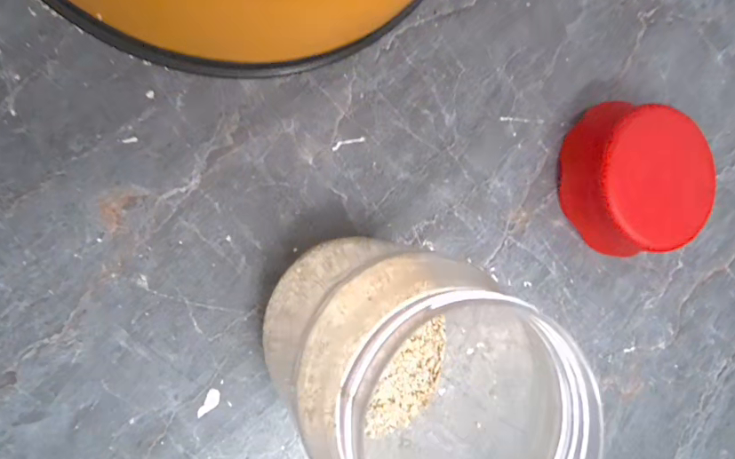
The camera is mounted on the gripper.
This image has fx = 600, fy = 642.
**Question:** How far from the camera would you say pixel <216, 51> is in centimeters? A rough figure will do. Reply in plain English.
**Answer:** Pixel <216, 51> lies at roughly 22cm from the camera.

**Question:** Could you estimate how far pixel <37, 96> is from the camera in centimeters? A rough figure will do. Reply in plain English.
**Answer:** The z-distance from the camera to pixel <37, 96> is 23cm.

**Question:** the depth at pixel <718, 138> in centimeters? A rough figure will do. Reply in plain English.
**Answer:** The estimated depth of pixel <718, 138> from the camera is 33cm.

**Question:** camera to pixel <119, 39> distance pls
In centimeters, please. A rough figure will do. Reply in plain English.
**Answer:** The camera sees pixel <119, 39> at a depth of 22cm.

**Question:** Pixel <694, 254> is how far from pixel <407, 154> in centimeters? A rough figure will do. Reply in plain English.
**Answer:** A string stretched from pixel <407, 154> to pixel <694, 254> would measure 17cm.

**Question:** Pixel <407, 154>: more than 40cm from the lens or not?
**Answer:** Nope

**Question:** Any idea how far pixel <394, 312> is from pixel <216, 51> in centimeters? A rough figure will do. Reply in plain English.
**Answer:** Going straight from pixel <394, 312> to pixel <216, 51> covers 12cm.

